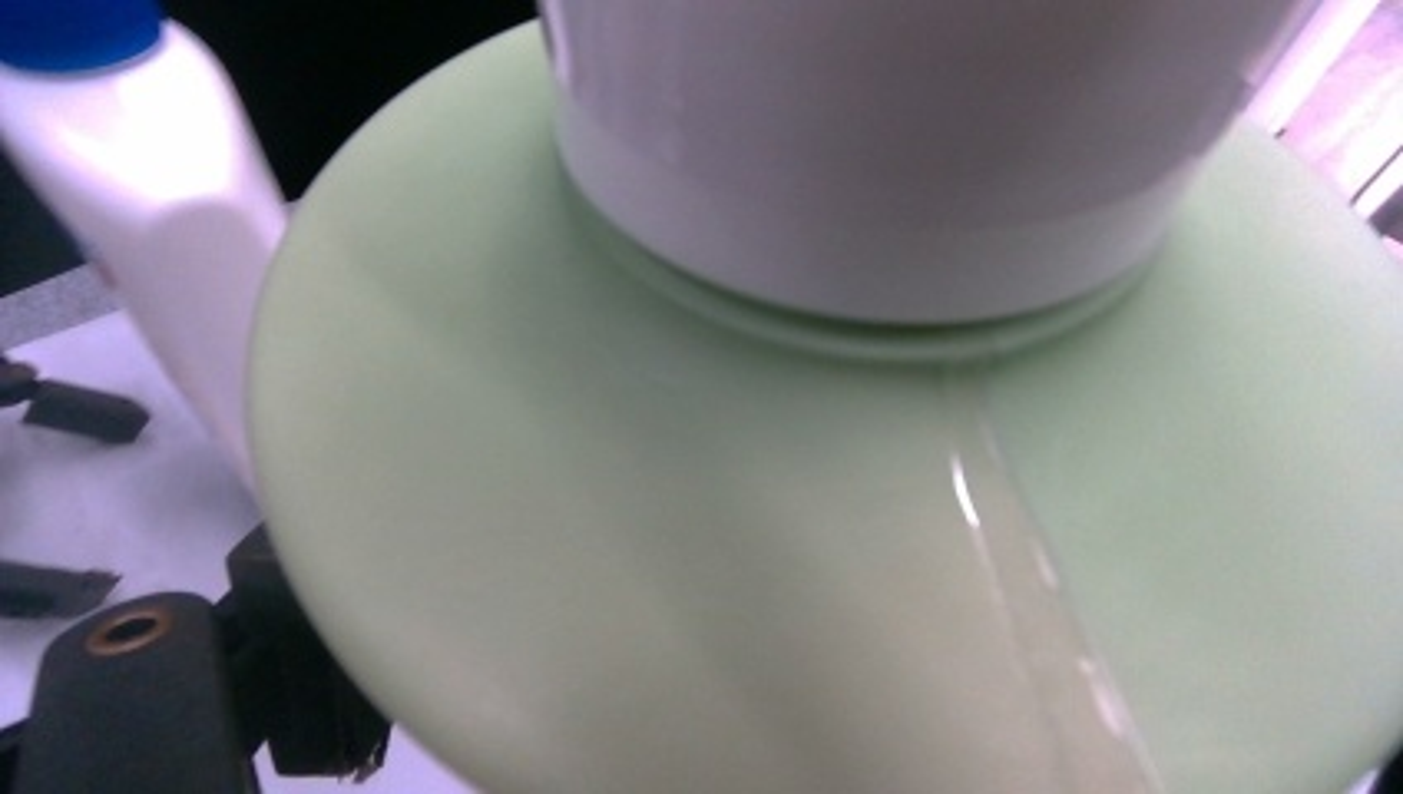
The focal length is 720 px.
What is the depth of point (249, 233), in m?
0.18
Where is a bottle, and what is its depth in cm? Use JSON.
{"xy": [130, 140], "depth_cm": 17.1}
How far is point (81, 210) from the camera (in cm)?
17.0
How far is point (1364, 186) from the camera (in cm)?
170.6
